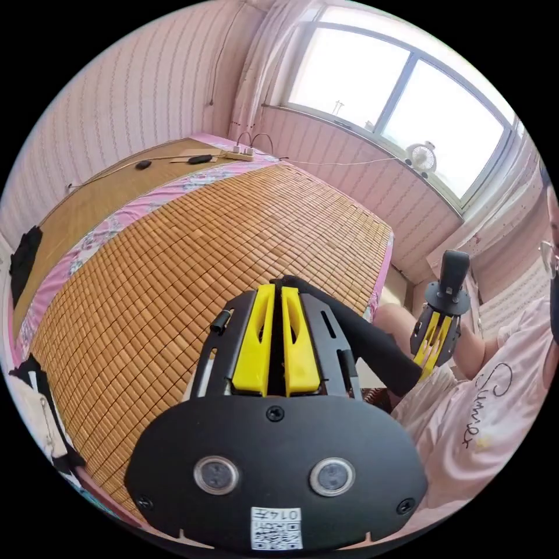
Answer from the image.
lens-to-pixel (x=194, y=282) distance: 17 in.
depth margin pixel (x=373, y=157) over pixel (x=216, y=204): 14 in.
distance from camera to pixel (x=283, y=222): 25 in.
